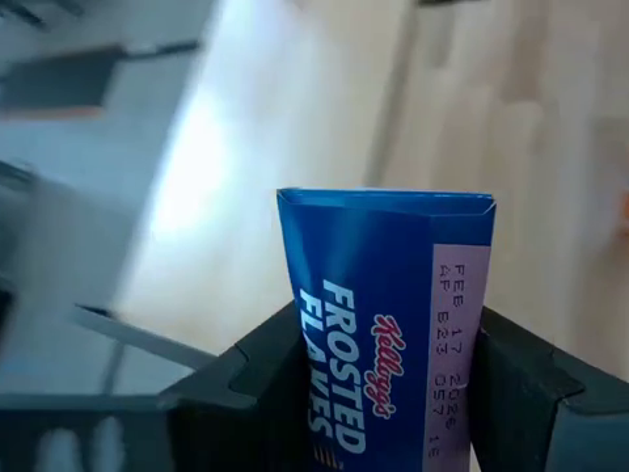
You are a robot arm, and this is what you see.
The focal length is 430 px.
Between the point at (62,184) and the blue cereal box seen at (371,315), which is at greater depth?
point at (62,184)
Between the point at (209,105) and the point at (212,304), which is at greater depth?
point at (209,105)
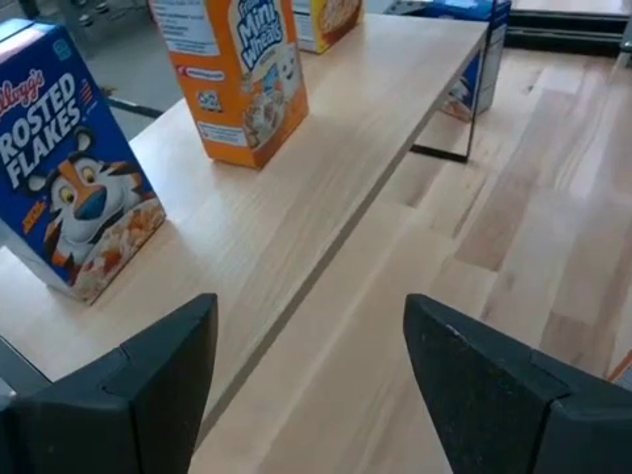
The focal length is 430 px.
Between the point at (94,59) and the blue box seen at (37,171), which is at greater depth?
point at (94,59)
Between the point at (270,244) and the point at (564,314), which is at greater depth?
point at (564,314)
